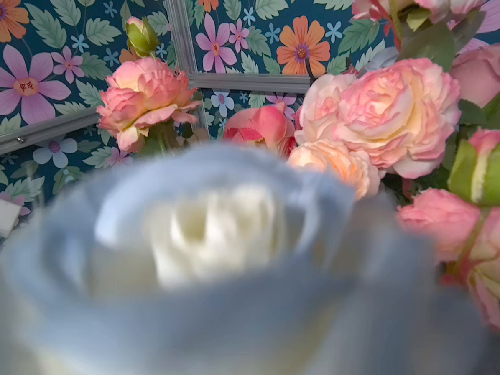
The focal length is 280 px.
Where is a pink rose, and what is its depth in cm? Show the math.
Position in the image: (323, 155)
Edge pixels: (301, 144), (379, 185)
Apparent span = √((379 - 301)² + (185 - 144)²) = 88 px
Physical span ≈ 5.7 cm
Depth = focal length · physical span / apparent span = 280 · 5.7 / 88 = 18.1 cm
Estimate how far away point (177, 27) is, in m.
0.724
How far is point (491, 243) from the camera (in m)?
0.127
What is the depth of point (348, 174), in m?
0.181
